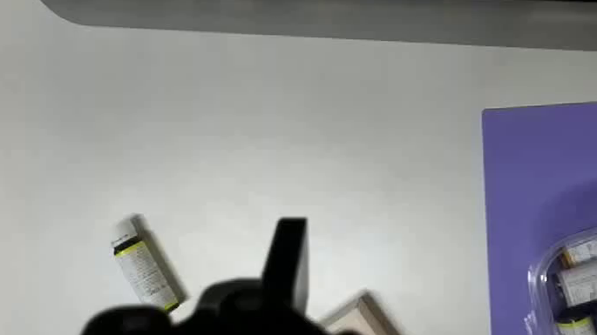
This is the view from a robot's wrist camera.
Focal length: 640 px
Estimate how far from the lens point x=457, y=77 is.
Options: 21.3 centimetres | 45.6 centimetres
45.6 centimetres
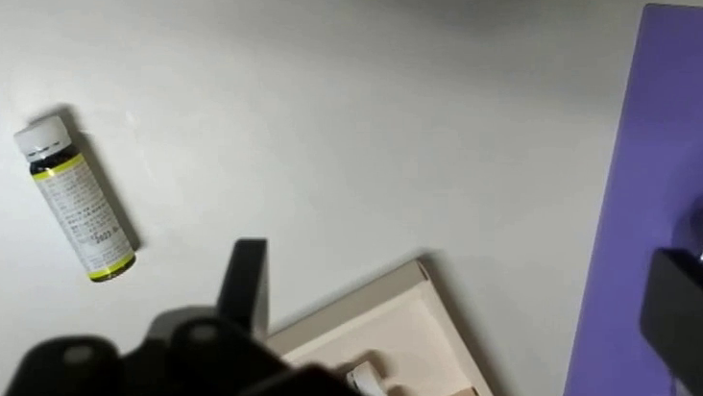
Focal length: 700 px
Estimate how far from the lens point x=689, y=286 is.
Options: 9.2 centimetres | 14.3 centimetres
14.3 centimetres
